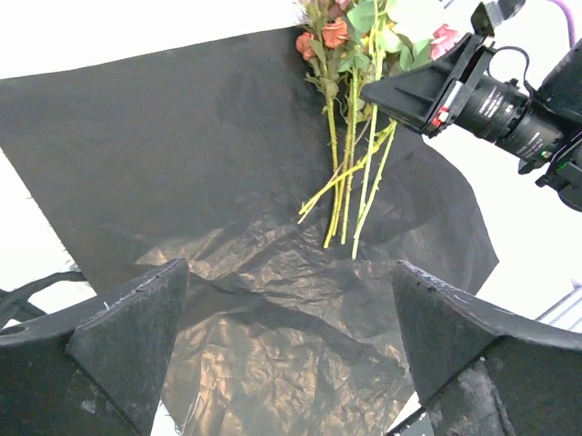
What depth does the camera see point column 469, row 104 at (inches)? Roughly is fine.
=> 14 inches
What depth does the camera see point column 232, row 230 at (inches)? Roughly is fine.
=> 16 inches
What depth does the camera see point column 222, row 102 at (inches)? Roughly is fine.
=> 18 inches
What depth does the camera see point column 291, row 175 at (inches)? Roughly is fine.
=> 18 inches
